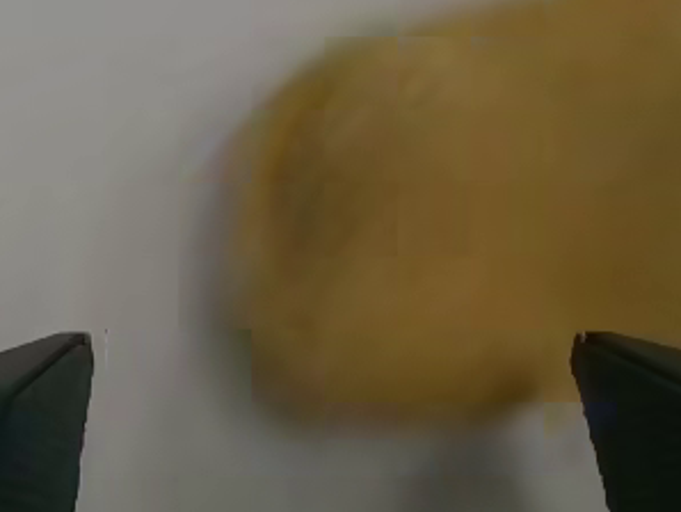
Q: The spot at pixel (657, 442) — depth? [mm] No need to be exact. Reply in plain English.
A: The camera sees the spot at pixel (657, 442) at a depth of 84 mm.
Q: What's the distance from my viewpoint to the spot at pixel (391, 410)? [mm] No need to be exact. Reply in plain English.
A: From the viewpoint of this photo, the spot at pixel (391, 410) is 106 mm away.
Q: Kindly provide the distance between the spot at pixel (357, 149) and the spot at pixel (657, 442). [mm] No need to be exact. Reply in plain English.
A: The spot at pixel (657, 442) lies at a distance from the spot at pixel (357, 149) of about 52 mm.
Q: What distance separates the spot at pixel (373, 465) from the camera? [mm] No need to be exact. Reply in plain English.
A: The spot at pixel (373, 465) sits 108 mm from the camera.
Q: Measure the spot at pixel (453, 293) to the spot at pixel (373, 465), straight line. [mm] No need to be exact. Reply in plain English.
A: A straight line from the spot at pixel (453, 293) to the spot at pixel (373, 465) would be 23 mm long.
